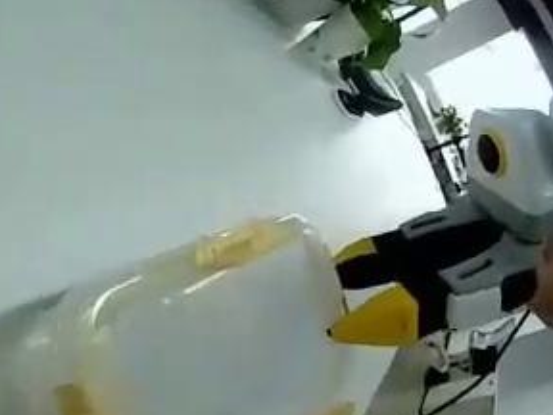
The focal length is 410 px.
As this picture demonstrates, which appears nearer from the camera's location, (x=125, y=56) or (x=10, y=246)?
(x=10, y=246)

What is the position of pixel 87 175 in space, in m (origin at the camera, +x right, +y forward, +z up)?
(-0.107, 0.215, 0.020)

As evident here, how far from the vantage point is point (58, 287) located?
0.576 ft

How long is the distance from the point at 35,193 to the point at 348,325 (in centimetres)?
18.0

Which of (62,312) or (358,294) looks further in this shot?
(358,294)

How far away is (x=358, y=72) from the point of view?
789 mm

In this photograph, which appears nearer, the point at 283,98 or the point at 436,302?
the point at 436,302

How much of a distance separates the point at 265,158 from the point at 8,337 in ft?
0.966

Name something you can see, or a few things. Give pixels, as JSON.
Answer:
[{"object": "container", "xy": [204, 358]}]

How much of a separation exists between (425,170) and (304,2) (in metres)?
0.847

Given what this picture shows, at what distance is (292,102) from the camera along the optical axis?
0.518m

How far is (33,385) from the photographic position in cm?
14.6

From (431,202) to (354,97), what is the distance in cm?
55.3

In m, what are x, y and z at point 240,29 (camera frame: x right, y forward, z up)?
(-0.033, 0.484, 0.225)

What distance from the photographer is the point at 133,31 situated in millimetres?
304

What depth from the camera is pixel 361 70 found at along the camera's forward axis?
79.2 centimetres

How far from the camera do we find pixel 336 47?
623mm

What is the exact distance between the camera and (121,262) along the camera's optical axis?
8.44 inches
